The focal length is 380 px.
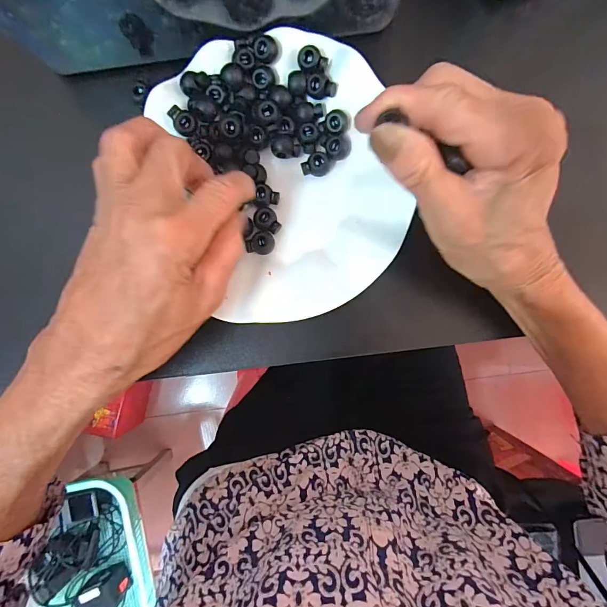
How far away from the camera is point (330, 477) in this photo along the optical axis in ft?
1.14

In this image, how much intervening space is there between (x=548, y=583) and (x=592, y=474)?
0.08m

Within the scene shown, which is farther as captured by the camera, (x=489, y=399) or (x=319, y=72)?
(x=489, y=399)

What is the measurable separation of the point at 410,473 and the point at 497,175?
0.28m

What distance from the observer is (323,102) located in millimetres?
252

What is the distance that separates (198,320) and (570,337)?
20.8 centimetres

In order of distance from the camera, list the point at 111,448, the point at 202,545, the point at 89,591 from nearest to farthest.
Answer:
the point at 202,545, the point at 89,591, the point at 111,448

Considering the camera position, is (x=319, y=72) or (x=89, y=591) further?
(x=89, y=591)

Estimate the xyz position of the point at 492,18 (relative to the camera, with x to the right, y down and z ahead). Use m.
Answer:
(0.139, -0.210, 0.279)

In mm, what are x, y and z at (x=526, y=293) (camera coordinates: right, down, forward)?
(119, -5, 202)

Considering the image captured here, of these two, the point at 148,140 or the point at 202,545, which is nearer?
the point at 148,140

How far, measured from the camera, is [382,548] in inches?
10.21

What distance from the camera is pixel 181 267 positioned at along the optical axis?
17.5cm

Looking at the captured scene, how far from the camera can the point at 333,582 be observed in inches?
8.84

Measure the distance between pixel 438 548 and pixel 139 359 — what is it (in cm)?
24.3

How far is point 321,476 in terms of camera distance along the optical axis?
344 millimetres

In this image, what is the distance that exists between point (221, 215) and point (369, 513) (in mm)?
245

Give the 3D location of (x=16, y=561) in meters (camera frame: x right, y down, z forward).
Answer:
(-0.169, 0.152, 0.223)

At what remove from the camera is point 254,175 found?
0.802 ft

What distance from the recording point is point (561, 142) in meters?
0.16

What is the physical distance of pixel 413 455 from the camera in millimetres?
354

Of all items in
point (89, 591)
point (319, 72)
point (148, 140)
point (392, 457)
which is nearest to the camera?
point (148, 140)
